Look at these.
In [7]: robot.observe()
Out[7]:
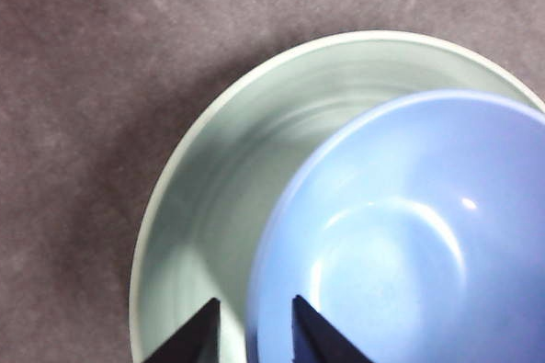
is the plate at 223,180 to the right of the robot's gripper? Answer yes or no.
no

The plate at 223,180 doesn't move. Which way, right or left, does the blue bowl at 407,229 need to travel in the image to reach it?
left

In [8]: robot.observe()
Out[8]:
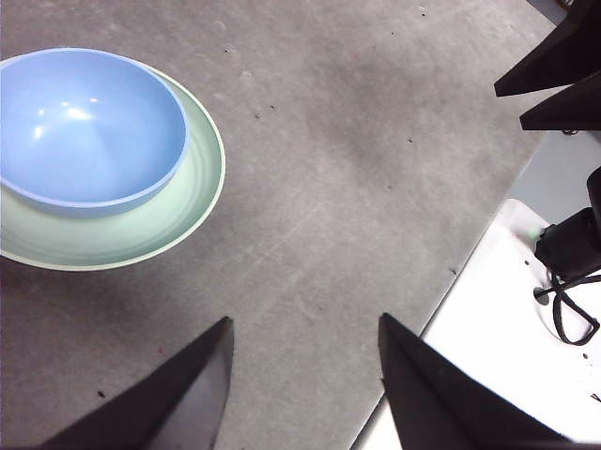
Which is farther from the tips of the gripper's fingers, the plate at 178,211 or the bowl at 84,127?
the bowl

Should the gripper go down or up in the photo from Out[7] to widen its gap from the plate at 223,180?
down

